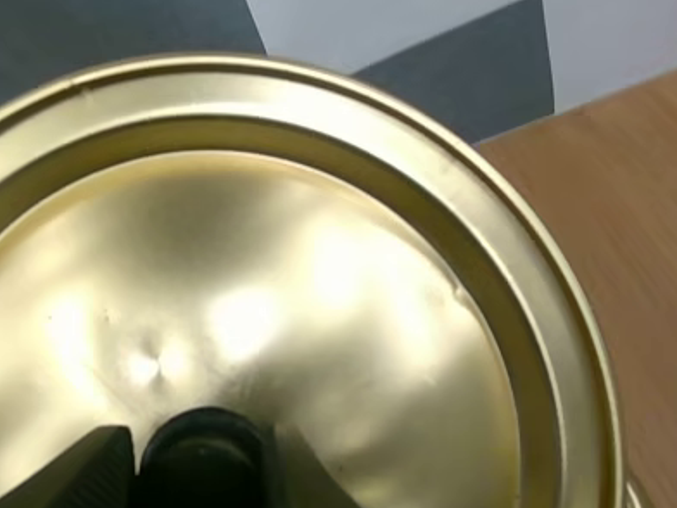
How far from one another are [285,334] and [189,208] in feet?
0.122

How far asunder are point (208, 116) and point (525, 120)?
0.323 meters

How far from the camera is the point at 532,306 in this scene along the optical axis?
0.152 metres

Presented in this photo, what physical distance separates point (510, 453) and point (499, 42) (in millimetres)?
302

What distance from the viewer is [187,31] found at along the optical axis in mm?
345

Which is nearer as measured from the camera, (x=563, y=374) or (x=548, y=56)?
(x=563, y=374)

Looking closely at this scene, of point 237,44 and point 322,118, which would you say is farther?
point 237,44

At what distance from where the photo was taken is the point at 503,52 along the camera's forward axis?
0.405 meters

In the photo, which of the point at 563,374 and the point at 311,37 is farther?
the point at 311,37

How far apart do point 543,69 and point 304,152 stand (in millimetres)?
304

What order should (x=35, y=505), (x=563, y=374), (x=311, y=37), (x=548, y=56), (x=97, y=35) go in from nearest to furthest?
(x=35, y=505) → (x=563, y=374) → (x=97, y=35) → (x=311, y=37) → (x=548, y=56)

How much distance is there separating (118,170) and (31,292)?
0.115ft

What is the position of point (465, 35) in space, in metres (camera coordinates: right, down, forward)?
(0.071, -0.123, 0.392)

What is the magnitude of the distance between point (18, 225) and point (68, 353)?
0.107ft

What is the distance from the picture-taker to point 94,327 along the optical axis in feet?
0.492

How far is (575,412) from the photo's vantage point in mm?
149

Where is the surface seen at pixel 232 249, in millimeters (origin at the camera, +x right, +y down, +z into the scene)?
(-25, -1, 155)

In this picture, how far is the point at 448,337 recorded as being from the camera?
157 mm

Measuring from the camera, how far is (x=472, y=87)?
16.26 inches

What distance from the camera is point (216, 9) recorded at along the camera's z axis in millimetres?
341

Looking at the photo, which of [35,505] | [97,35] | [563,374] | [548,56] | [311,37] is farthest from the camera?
[548,56]

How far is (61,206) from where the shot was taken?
0.504 feet

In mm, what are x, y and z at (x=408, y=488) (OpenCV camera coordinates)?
(15, 52, 150)
